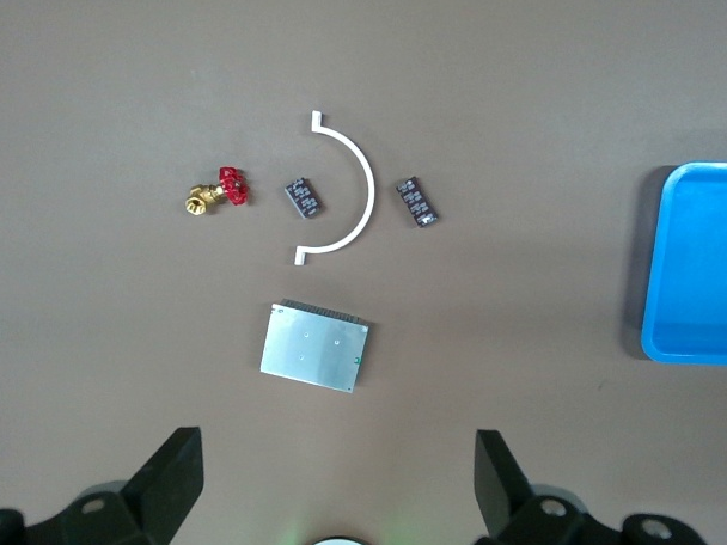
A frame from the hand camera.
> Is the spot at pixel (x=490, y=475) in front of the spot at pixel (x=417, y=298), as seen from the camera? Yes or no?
yes
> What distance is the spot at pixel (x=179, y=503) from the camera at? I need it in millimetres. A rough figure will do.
about 134mm
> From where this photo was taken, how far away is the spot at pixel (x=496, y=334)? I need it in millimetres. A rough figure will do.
about 647mm
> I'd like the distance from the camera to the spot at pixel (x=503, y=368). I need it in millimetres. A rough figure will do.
about 656mm
